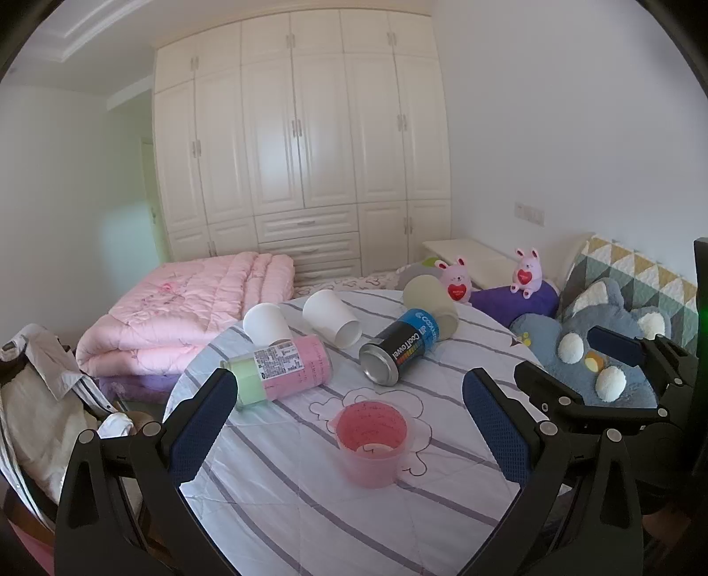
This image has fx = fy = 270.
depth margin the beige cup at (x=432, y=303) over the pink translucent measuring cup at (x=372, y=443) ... 154 mm
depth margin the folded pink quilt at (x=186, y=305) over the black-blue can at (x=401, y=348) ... 648 mm
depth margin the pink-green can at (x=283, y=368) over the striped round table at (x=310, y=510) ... 120 mm
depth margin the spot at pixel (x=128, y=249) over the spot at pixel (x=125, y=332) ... 1541 mm
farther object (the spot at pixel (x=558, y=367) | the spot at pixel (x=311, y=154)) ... the spot at pixel (x=311, y=154)
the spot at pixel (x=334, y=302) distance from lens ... 432 mm
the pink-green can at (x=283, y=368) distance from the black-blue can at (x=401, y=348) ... 142 mm
